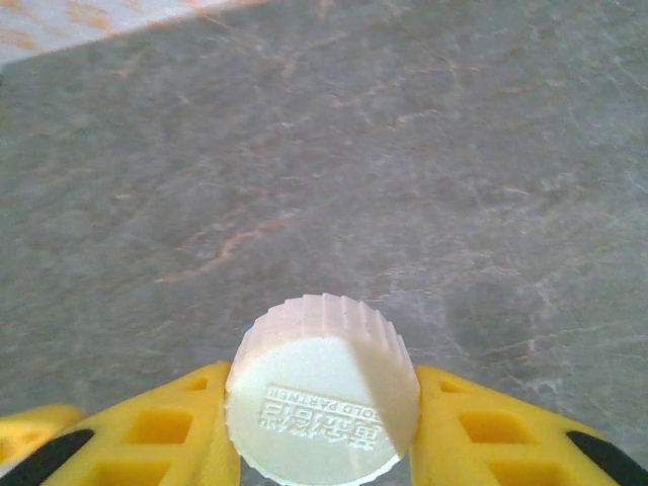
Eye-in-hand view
Operator: The surface at x=613, y=321 or the cap at x=322, y=395: which one is farther away from the camera?
Robot: The surface at x=613, y=321.
Operator: Report the depth difference of the surface at x=36, y=33 with respect to the surface at x=446, y=214. I need it in centimetres.
Robot: About 19.6 centimetres.
Operator: which is nearer, the surface at x=406, y=54 or the surface at x=183, y=285
Robot: The surface at x=406, y=54.
Operator: Looking at this photo, what's the depth of the surface at x=278, y=163, in centimetres?
Robot: About 40.3 centimetres.
Operator: is the surface at x=177, y=209 closer than 99 centimetres to the camera
Robot: Yes.
Operator: Report the point-to-point distance between the cap at x=322, y=395 and the surface at x=183, y=285. I need it in centimetres.
Robot: About 38.6 centimetres.
